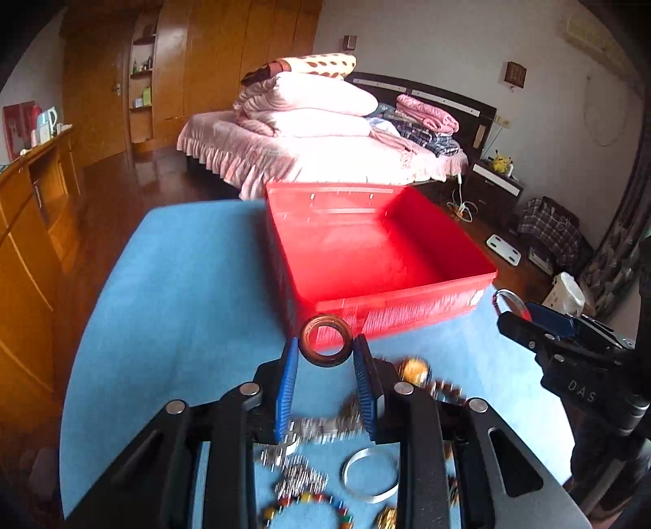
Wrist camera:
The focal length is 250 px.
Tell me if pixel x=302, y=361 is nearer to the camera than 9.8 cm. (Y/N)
N.
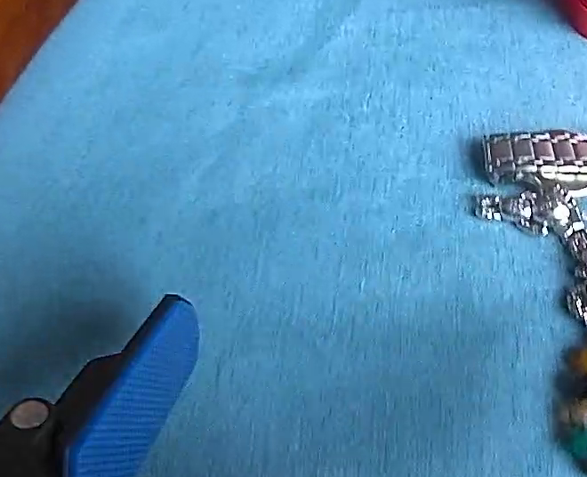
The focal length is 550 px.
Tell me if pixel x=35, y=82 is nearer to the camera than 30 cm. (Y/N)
Y.
